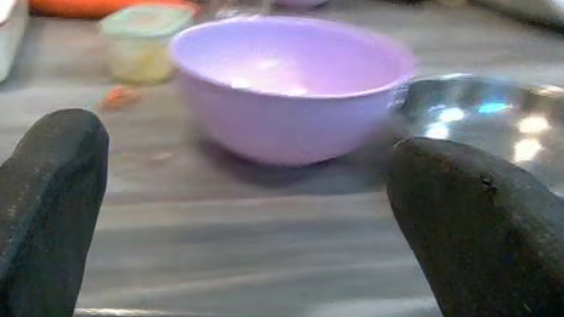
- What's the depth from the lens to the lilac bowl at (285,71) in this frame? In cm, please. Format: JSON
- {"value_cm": 35.0}
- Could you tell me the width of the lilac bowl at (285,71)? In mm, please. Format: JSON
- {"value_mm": 111}
